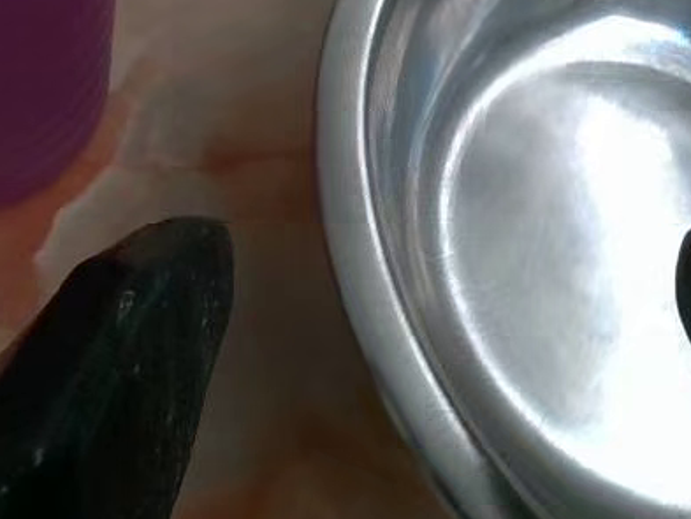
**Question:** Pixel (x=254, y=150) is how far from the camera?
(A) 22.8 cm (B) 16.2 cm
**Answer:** B

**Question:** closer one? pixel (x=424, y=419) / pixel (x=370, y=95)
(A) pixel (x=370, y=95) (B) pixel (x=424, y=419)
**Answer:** B

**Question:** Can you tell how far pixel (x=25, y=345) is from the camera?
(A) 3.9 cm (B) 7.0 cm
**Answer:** B

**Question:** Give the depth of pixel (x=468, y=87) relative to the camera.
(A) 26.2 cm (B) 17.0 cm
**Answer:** B

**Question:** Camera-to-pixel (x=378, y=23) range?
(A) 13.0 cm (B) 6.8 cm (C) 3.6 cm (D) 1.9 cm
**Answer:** A

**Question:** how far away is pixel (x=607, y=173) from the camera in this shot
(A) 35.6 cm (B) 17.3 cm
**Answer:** B

